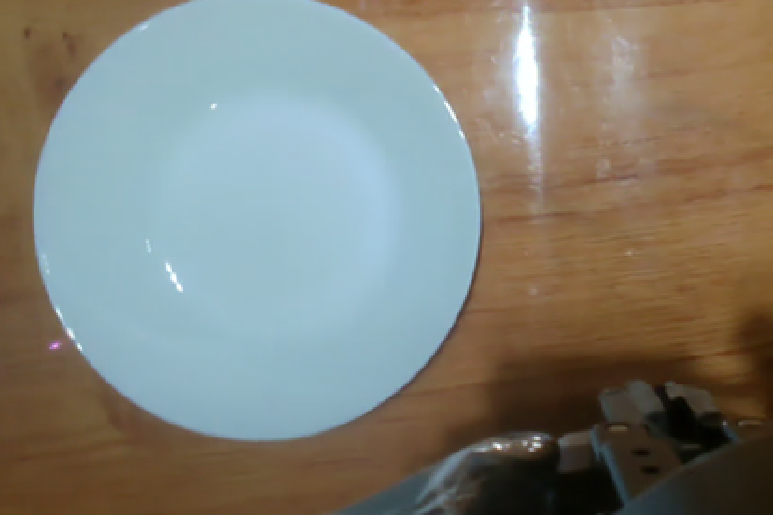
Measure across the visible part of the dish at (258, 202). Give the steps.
Actual span ≈ 20.4 cm
Edge pixels: (34, 216), (478, 216)
Apparent span = 478 − 34 = 444 px
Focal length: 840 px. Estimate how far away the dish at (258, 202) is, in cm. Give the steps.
Distance from the camera = focal length × actual span ÷ apparent span = 840 × 20.4 ÷ 444 = 38.6 cm
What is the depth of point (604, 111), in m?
0.42
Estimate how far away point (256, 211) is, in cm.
41.7
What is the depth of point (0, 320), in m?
0.43
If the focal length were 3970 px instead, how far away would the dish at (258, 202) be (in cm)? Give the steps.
Distance from the camera = focal length × actual span ÷ apparent span = 3970 × 20.4 ÷ 444 = 182.4 cm
